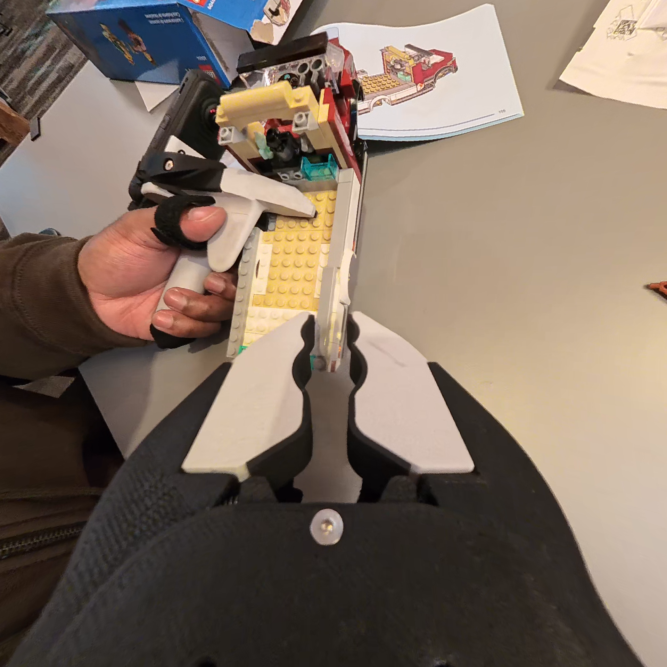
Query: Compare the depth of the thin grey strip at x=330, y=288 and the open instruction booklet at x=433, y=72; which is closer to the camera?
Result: thin grey strip
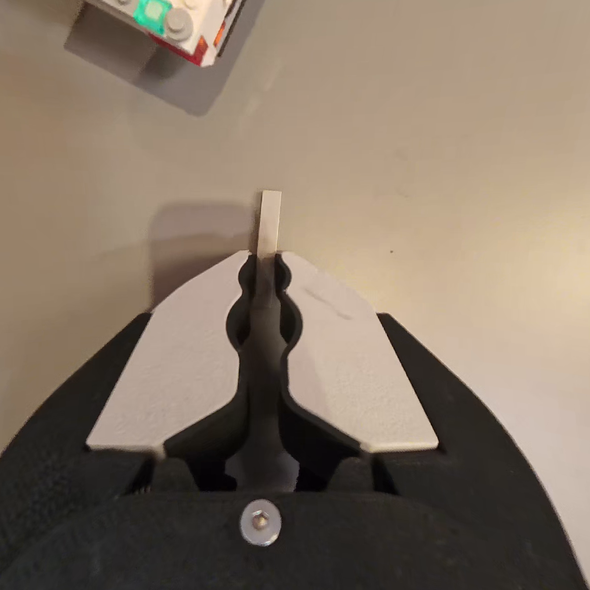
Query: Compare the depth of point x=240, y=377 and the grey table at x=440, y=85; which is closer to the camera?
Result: point x=240, y=377
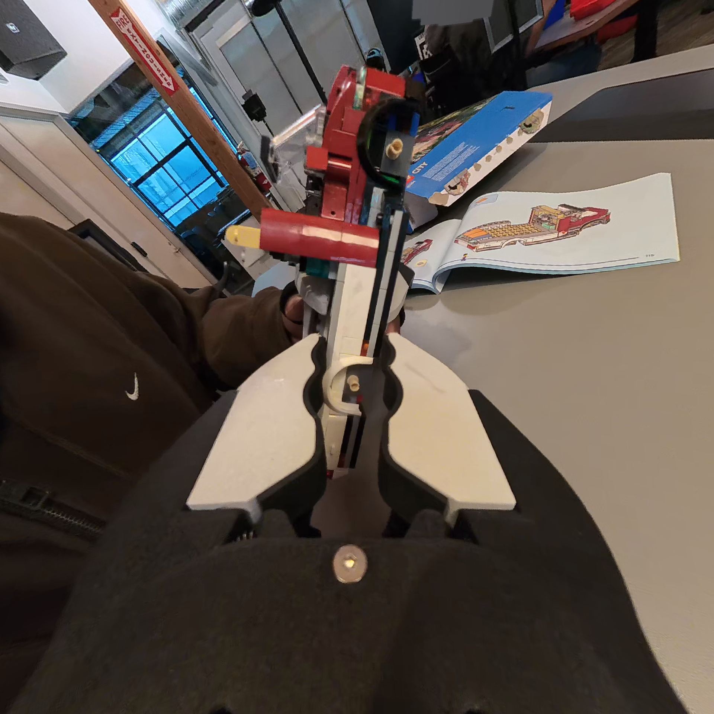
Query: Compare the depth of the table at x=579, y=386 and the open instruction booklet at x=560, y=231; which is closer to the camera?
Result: table
